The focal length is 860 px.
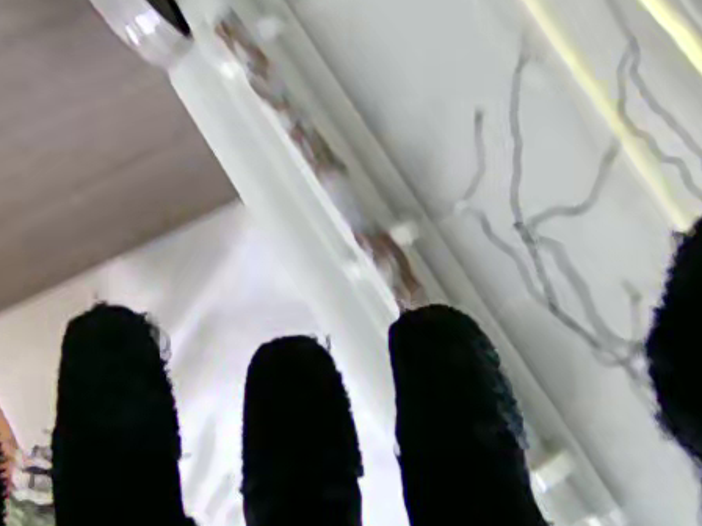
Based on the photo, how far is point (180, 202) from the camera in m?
0.606

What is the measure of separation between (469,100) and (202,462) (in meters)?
0.388

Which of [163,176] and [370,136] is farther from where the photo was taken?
[163,176]

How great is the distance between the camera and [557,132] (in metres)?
0.250

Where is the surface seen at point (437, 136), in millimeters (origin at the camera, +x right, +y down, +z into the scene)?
(25, -38, 267)

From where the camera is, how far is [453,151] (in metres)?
0.265

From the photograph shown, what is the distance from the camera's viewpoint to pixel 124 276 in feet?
2.025

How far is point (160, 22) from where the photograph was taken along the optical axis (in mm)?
281

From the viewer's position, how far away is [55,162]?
1.548 ft

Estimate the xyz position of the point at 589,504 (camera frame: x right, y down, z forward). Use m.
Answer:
(0.065, 0.067, 0.238)

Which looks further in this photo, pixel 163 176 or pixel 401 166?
pixel 163 176

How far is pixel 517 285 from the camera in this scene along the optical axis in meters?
0.256

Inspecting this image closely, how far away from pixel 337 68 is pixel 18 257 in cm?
34.8

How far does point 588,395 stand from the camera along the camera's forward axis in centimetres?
24.6

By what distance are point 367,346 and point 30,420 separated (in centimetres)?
39.0

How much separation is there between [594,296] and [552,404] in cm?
3.3

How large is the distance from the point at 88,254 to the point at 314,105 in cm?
37.1

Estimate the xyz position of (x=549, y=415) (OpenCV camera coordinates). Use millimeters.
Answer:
(56, 44, 249)

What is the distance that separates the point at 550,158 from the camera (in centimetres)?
25.1
